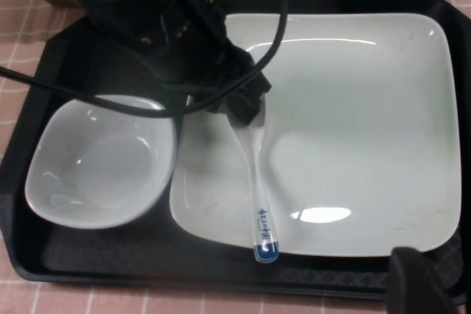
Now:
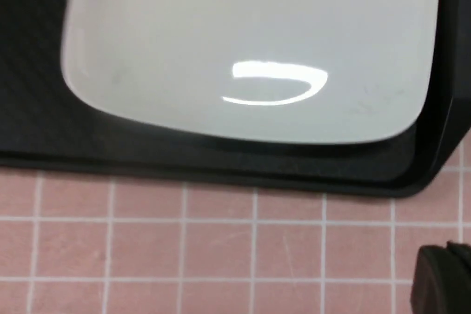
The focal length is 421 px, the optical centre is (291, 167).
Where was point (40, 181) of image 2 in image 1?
[145, 299]
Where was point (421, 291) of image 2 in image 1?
on the gripper
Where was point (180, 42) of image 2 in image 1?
[258, 183]
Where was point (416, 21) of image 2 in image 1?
[445, 154]
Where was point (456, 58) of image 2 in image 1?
out of view
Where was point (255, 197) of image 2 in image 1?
[322, 309]
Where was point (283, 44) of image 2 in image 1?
[338, 179]
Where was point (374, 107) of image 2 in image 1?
[419, 223]
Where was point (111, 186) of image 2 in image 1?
[202, 302]
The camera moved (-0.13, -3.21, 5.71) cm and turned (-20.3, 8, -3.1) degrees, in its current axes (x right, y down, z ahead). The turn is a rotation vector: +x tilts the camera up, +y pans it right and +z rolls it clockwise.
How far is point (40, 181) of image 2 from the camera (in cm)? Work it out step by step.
In image 1: (145, 299)
Lens distortion: small
Corrected for the turn = (145, 299) rotated by (20.3, -8, 3.1) degrees = (80, 139)
Disparity in y = 139 - 181 = -42 px
Pixels from centre = 139 - 167 = -28 px
Depth = (focal length * move down - pixels from centre * move ahead) / disparity = (421 * (-3.21) - (-28) * 5.71) / (-42) = (-1351.41 - (-159.88)) / (-42) = -1191.53 / (-42) = 28.4 cm
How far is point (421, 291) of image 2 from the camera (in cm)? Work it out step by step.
In image 1: it moves with the camera, so can't triangulate
Depth by eye ≈ 9.8 cm
